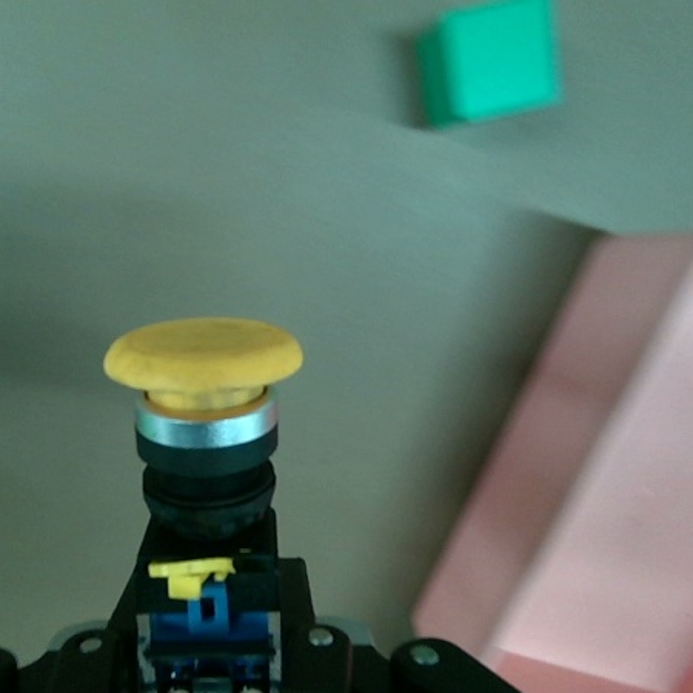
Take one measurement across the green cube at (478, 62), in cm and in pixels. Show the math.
True span ≈ 6.5 cm
Endpoints: (421, 72), (556, 50)
Span in the image = √((556 − 421)² + (72 − 50)²) = 137 px
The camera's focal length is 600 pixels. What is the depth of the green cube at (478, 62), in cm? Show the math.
Distance = focal length × true span ÷ span in the image = 600 × 6.5 ÷ 137 = 28.5 cm
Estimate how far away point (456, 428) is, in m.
0.39
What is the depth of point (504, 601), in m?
0.33
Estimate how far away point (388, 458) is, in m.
0.40
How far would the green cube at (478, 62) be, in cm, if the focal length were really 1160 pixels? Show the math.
Distance = focal length × true span ÷ span in the image = 1160 × 6.5 ÷ 137 = 55.0 cm
